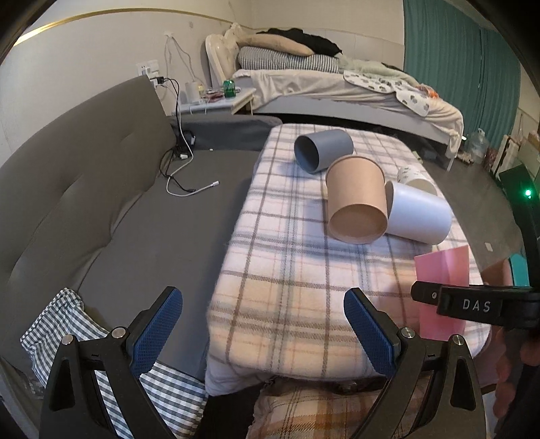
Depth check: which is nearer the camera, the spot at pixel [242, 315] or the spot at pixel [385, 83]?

The spot at pixel [242, 315] is nearer.

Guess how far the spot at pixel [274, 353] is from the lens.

That's 6.8 inches.

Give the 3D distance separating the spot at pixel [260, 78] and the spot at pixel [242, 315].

Around 63.2 inches, point to point.

